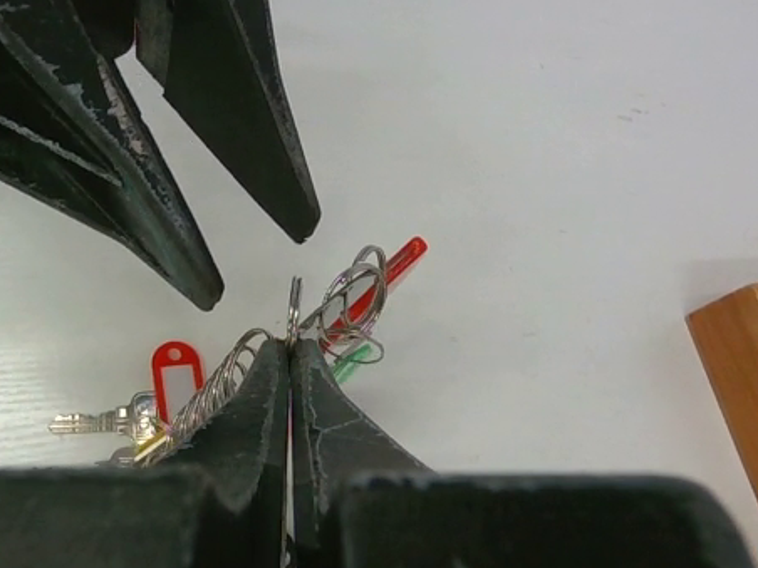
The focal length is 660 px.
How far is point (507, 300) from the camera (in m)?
0.349
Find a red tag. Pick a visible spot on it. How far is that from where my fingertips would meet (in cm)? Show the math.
Where the fingertips would meet: pixel (291, 351), depth ≈ 14.9 cm
Red tag: pixel (175, 362), depth ≈ 29.5 cm
Ahead = object depth - fingertip depth = 29.5 - 14.9 = 14.6 cm
Right of the fingertips ≈ -5.4 cm
Down from the fingertips ≈ 2.2 cm
Total distance = sqrt(ahead^2 + right^2 + down^2) = sqrt(14.6^2 + (-5.4)^2 + 2.2^2) = 15.7 cm
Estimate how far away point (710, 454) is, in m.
0.336
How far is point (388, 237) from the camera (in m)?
0.349
